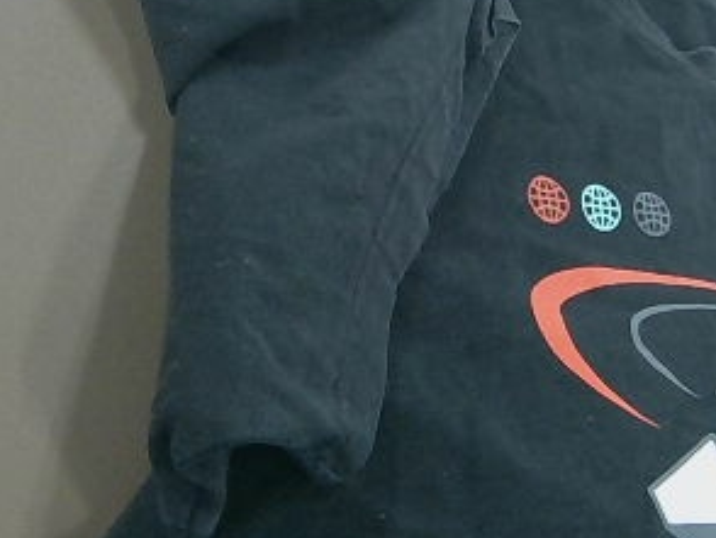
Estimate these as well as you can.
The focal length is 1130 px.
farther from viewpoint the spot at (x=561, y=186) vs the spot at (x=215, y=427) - The spot at (x=561, y=186).
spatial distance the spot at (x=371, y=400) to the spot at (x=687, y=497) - 12.2 cm.
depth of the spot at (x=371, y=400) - 31.7 cm.
